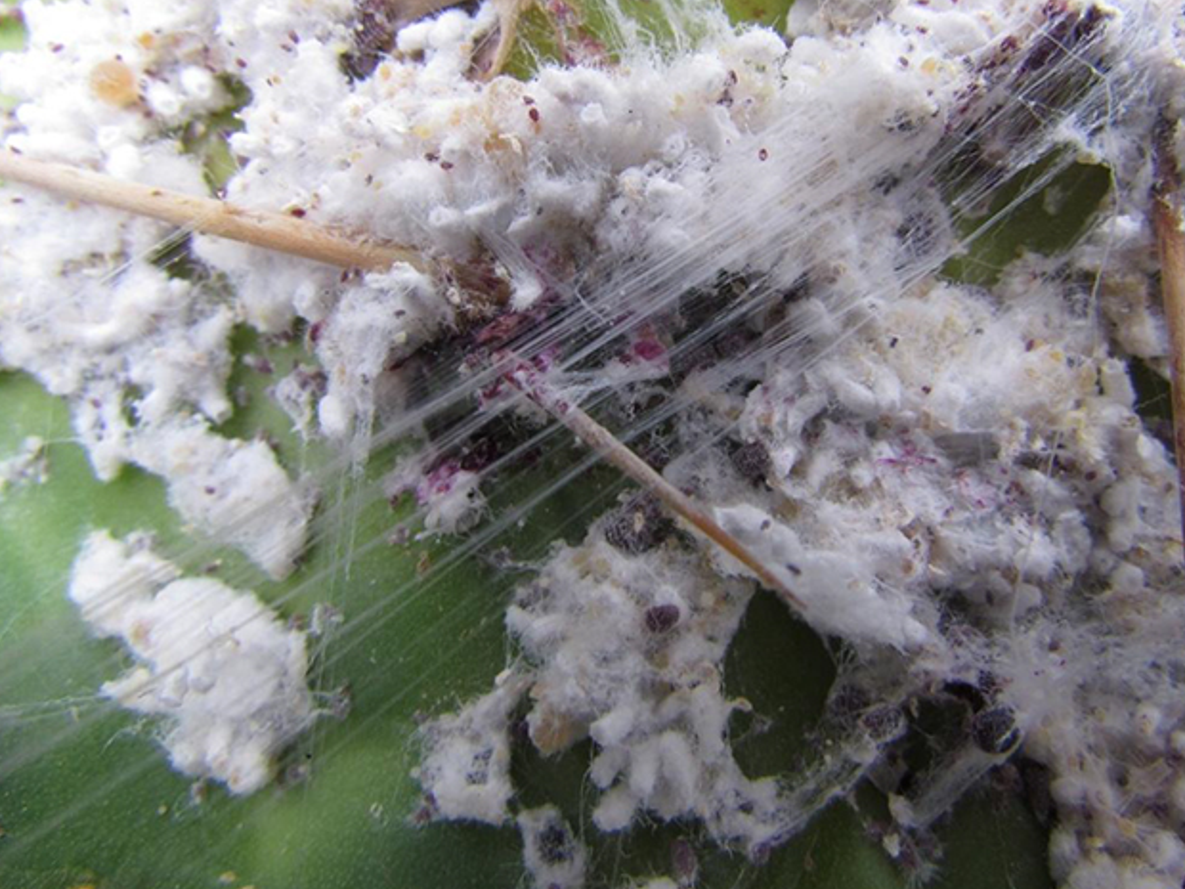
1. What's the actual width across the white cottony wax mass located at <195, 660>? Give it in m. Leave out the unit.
0.006
